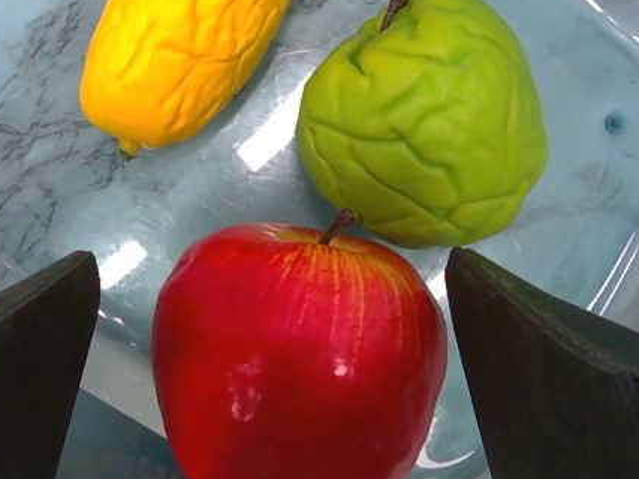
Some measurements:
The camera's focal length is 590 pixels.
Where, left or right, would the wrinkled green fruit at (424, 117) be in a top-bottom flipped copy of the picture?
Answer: right
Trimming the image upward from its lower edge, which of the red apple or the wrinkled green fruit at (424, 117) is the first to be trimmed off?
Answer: the red apple
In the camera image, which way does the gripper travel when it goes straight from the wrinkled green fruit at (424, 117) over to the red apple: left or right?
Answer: left
